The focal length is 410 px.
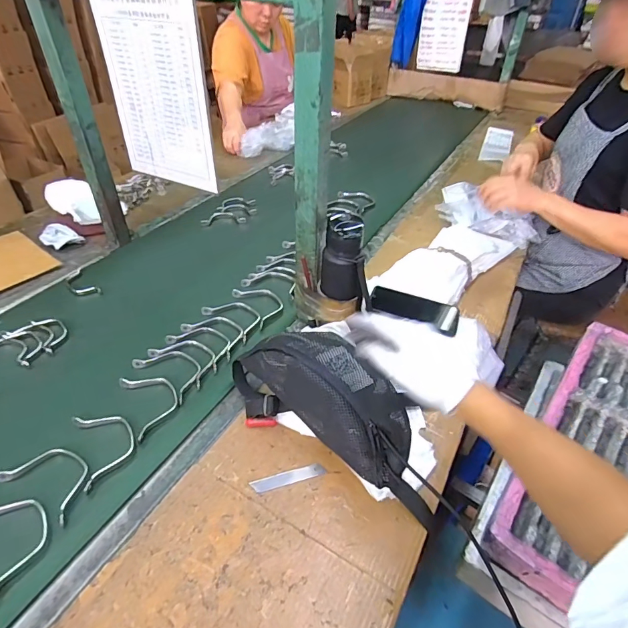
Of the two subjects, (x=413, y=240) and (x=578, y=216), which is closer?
(x=578, y=216)

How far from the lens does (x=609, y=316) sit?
1.172 meters

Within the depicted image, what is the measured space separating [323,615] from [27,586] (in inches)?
12.98

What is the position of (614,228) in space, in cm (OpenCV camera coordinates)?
(59.1, -16.9, 80.5)

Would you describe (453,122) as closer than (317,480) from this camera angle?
No

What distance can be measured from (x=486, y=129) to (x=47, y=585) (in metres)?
1.972

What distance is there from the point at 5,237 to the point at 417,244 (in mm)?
989

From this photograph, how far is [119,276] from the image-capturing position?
0.891 m

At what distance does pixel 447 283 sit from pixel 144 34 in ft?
2.174

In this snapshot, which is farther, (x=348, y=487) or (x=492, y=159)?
(x=492, y=159)

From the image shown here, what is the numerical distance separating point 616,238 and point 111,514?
3.266 ft

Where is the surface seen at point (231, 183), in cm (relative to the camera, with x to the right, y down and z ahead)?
(-25.8, -40.9, 127.8)

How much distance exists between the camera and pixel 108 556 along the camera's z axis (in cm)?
48.7

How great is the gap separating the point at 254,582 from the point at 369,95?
2.104 meters

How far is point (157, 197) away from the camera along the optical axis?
117.9 centimetres

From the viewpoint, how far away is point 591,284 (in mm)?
1032

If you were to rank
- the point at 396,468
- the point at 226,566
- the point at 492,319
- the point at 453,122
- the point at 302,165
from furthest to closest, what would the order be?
the point at 453,122, the point at 492,319, the point at 302,165, the point at 396,468, the point at 226,566

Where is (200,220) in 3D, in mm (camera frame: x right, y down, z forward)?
(-297, -245, 1073)

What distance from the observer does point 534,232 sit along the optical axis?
40.73 inches

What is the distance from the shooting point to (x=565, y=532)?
15.18 inches

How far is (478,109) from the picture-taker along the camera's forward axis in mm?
1987

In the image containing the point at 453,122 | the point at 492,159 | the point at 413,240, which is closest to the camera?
the point at 413,240

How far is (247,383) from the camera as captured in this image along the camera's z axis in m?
0.688
